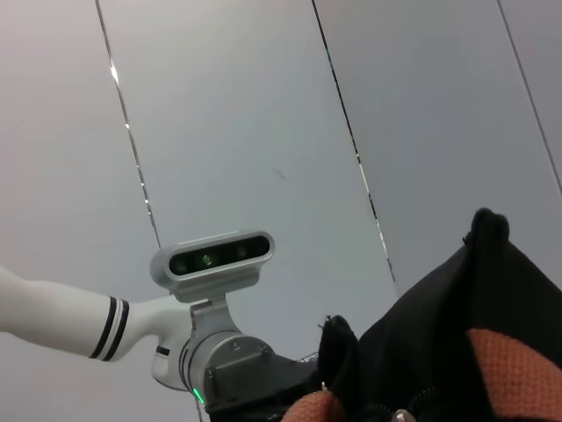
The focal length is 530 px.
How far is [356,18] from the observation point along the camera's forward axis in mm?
914

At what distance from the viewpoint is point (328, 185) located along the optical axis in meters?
0.965

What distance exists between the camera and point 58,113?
83.7cm

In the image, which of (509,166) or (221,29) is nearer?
(509,166)

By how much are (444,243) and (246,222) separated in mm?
328

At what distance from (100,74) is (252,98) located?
0.251 m

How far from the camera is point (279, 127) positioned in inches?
37.23

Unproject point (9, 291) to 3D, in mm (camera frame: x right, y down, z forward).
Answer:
(-228, 65, 441)

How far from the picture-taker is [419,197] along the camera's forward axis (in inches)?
34.15

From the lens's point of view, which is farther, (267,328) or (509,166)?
(267,328)

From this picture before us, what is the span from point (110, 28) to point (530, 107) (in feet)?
2.115

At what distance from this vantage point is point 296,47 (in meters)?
0.967

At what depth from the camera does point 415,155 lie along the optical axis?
85.1 centimetres

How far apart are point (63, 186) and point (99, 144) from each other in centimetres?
8.6

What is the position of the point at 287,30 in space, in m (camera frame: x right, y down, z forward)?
(0.001, -0.328, 0.964)

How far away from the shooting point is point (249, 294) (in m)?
0.906

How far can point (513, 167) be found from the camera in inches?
26.72

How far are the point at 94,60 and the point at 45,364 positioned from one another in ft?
1.560

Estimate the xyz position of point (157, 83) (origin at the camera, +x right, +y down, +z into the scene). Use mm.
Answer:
(-214, -213, 885)

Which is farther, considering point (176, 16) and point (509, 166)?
point (176, 16)

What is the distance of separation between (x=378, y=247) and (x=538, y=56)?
1.506 feet
